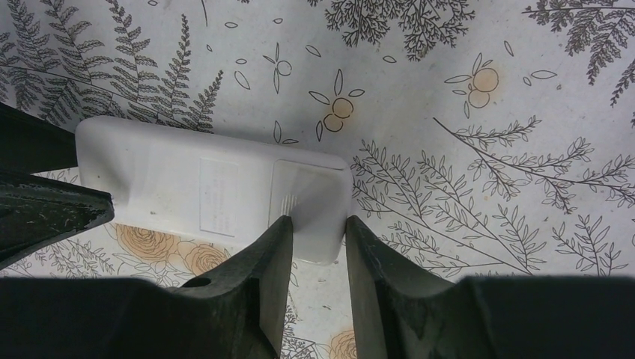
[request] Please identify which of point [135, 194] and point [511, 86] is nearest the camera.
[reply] Point [511, 86]
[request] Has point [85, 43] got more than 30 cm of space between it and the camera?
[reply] No
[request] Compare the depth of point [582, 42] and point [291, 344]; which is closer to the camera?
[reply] Point [582, 42]
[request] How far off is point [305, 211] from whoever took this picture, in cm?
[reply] 14.8 cm
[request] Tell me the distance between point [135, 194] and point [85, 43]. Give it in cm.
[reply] 7.6 cm
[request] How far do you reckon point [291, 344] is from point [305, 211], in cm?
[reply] 10.3 cm
